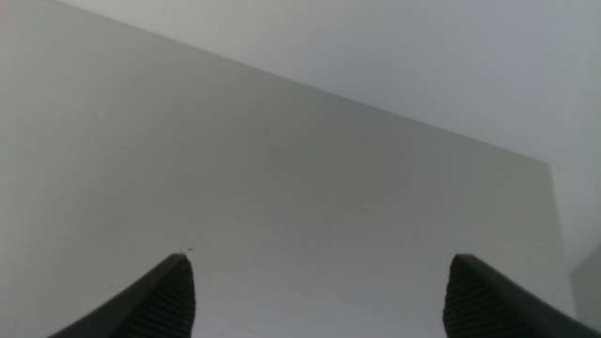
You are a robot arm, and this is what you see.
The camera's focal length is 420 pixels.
(1) Could you check if the surface at (430, 191) is closer to the camera than 120 centimeters? Answer yes or no.
Solution: yes
(2) Compute the depth of the surface at (577, 173) in camera coordinates.
Solution: approximately 60.2 centimeters
(3) I'd like to know which is nearer the camera: the surface at (215, 192) or the surface at (570, 127).
Solution: the surface at (215, 192)
